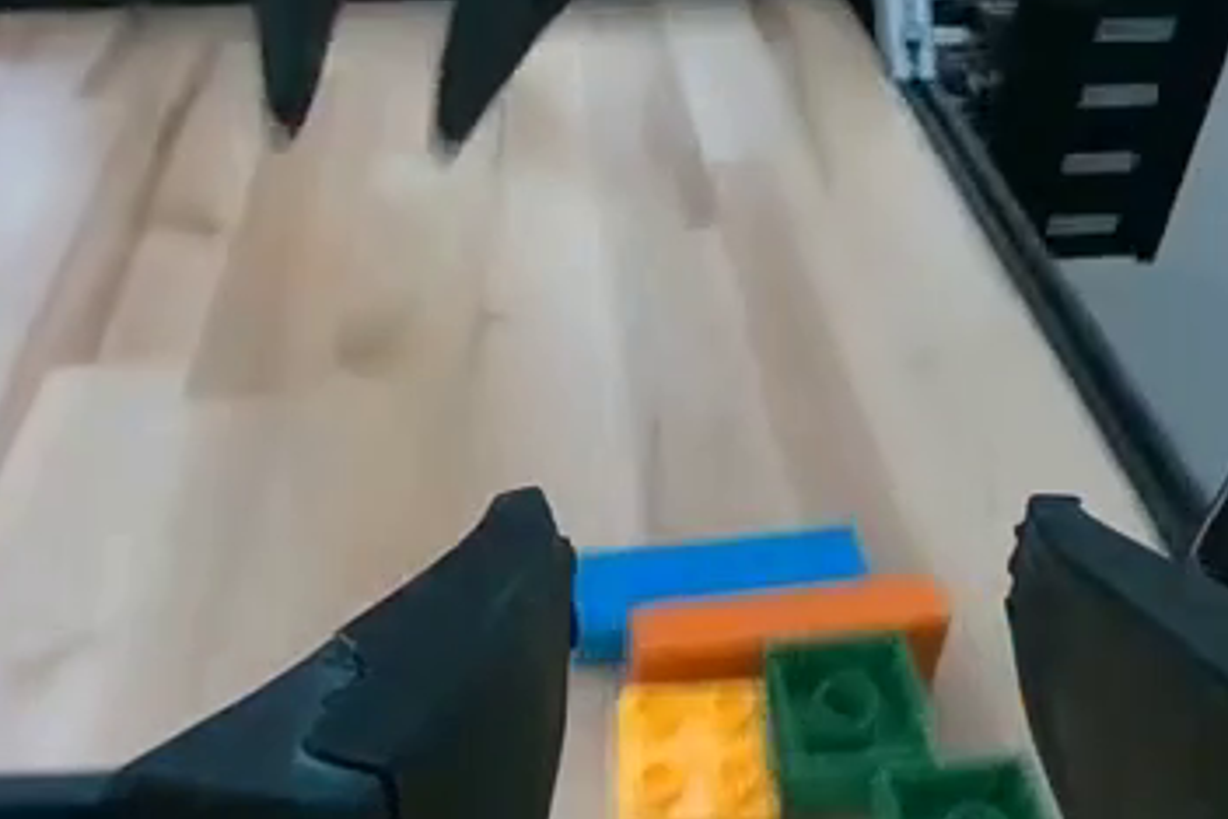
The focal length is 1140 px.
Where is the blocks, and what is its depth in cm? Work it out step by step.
Position in the image: (785, 705)
Endpoints: (837, 638), (861, 808)
Apparent size = sqrt((861 - 837)^2 + (808 - 638)^2) = 172 px
Actual size ≈ 3.6 cm
Depth = focal length * actual size / apparent size = 1140 * 3.6 / 172 = 23.9 cm
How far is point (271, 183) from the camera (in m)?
0.437
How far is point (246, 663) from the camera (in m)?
0.271
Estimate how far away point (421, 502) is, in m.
0.312
